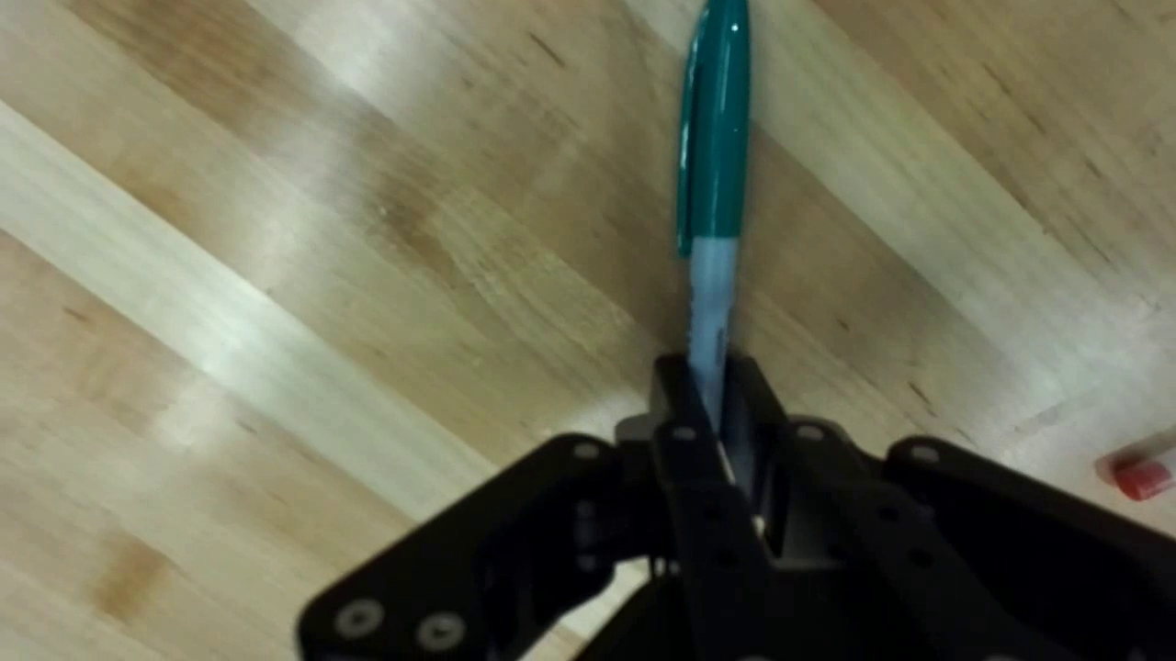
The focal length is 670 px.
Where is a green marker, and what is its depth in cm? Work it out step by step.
Pixel: (717, 90)
Opposite edges: (677, 212), (740, 216)
Span in pixels = sqrt((740 - 677)^2 + (216 - 212)^2) = 63 px
Actual span: about 1.5 cm
Depth = focal length * actual span / span in pixels = 670 * 1.5 / 63 = 16.0 cm
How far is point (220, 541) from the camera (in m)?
0.189
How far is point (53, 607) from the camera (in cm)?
19.5
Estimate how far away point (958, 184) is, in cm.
16.2
